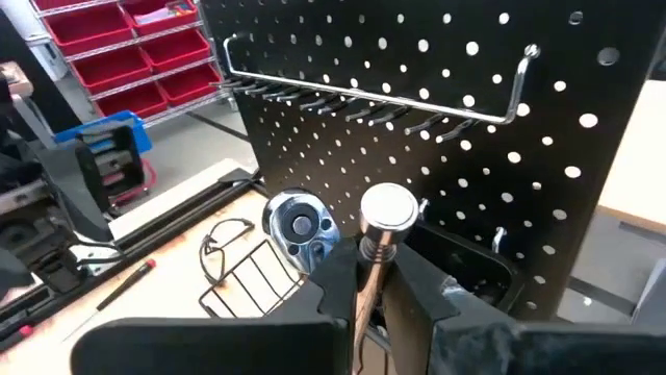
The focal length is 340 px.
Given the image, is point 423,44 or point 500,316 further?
point 423,44

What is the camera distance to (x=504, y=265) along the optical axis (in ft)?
0.61

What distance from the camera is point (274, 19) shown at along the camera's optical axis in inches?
9.15

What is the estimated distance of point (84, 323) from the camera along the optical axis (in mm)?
528

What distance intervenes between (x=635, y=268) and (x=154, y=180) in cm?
296.0

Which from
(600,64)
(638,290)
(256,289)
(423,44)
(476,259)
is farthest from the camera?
(638,290)

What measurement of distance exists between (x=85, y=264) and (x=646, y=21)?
753 millimetres

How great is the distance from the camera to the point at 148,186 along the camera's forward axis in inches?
100.02

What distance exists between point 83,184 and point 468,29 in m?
0.24

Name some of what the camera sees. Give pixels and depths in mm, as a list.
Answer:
- ratchet (315, 250): 180 mm

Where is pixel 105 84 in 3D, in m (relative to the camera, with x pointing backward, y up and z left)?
(-2.867, 0.896, 1.972)

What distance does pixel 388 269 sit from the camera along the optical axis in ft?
0.28

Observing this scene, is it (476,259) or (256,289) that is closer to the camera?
(476,259)

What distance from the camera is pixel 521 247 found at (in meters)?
0.19

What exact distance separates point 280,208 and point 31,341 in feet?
1.99

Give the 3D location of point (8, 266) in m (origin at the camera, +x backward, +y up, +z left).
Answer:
(-0.160, -0.037, 0.156)

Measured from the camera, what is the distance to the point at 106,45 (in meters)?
2.79

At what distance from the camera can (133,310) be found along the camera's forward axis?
0.53 meters
